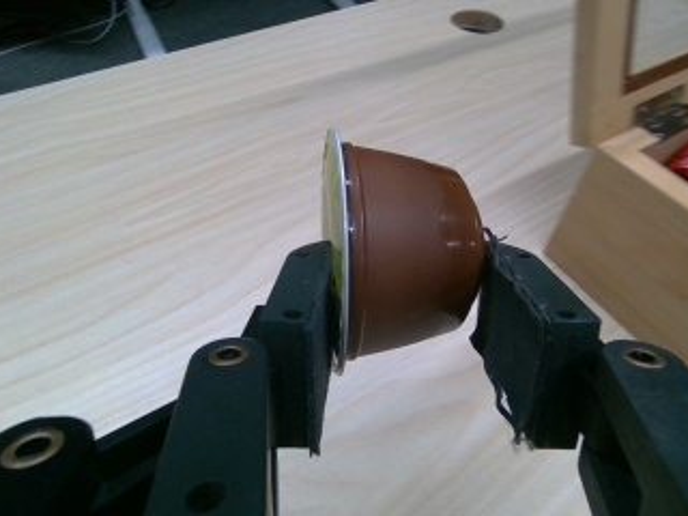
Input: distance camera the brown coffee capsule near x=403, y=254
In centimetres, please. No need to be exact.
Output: 9cm
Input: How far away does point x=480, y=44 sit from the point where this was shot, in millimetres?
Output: 406mm
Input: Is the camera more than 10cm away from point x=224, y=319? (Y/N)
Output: Y
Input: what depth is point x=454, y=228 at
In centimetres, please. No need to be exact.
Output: 9cm
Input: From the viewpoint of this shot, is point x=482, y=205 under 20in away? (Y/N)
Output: Y
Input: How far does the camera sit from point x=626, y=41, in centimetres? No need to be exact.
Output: 19cm
